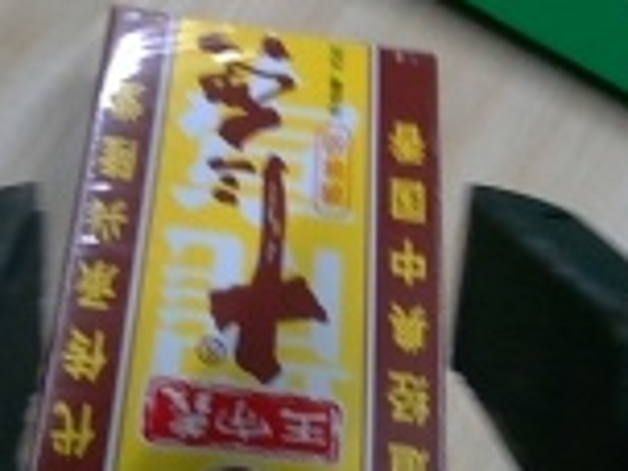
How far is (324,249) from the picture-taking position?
138 millimetres

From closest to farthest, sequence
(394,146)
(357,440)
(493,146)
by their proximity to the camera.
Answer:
(357,440) < (394,146) < (493,146)

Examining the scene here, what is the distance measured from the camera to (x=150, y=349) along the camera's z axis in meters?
0.126

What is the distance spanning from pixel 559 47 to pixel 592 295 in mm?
122

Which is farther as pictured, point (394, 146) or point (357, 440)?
point (394, 146)

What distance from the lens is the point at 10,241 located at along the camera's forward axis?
85 mm

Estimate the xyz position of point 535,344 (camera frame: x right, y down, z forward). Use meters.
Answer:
(0.020, 0.010, 0.088)

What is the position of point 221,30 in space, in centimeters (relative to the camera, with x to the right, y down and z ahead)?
(-1.6, -3.5, 15.0)

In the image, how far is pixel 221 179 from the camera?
13.9 centimetres

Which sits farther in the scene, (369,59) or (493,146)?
(493,146)

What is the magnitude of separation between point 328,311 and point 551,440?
0.173 feet

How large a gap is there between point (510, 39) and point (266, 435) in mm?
113

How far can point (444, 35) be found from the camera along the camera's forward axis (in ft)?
0.645

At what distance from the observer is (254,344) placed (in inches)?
5.10

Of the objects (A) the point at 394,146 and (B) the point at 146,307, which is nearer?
(B) the point at 146,307

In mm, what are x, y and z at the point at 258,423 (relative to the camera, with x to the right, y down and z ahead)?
(-8, 26, 125)

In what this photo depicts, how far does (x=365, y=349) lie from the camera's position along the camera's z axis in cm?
13.3

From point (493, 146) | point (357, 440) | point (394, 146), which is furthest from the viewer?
point (493, 146)

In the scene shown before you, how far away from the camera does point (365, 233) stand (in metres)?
0.141

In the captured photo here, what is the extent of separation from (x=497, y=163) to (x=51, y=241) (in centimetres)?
9.0

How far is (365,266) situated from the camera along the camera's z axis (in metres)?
0.138

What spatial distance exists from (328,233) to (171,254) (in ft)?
0.080
